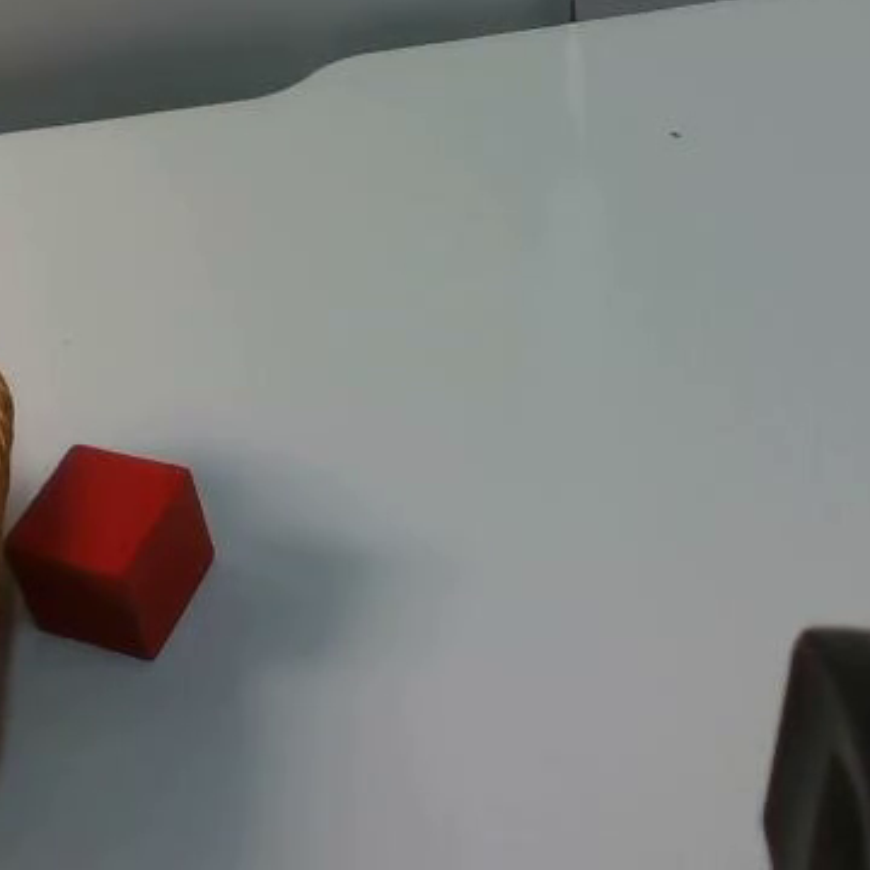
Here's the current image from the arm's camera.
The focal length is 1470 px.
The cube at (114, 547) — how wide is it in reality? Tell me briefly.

The true width of the cube at (114, 547) is 0.07 meters.

